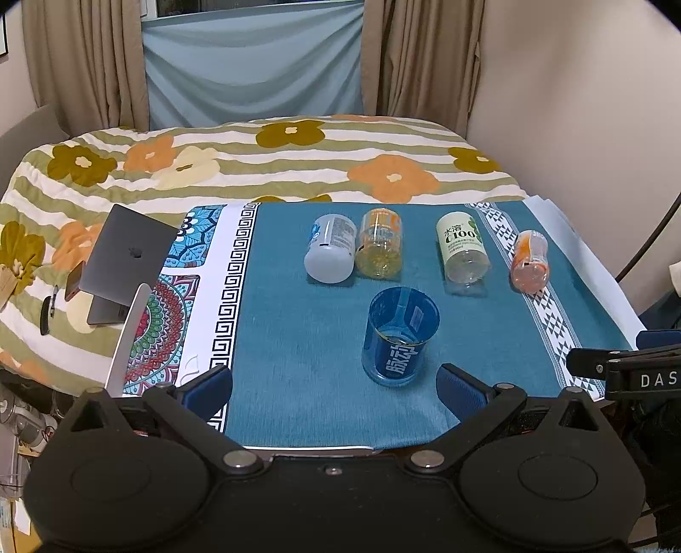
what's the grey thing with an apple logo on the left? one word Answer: laptop
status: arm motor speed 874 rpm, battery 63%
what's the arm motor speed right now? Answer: 874 rpm
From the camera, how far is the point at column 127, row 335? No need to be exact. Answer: 12 in
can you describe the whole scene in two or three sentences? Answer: a dark two-fingered gripper reaches toward a table covered in a teal and white patterned cloth, where four bottles and a see-through blue cup are standing. behind it is a bed with a striped, flowered cover and a laptop on it. at the back, a window is partly covered by light blue fabric between brown curtains.
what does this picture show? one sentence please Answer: a robot gripper faces a cloth-covered table with some bottles and a blue cup on it, with a bed behind.
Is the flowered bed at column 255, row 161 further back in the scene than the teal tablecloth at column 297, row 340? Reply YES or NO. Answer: YES
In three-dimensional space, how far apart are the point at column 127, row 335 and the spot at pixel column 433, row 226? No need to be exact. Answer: 19 in
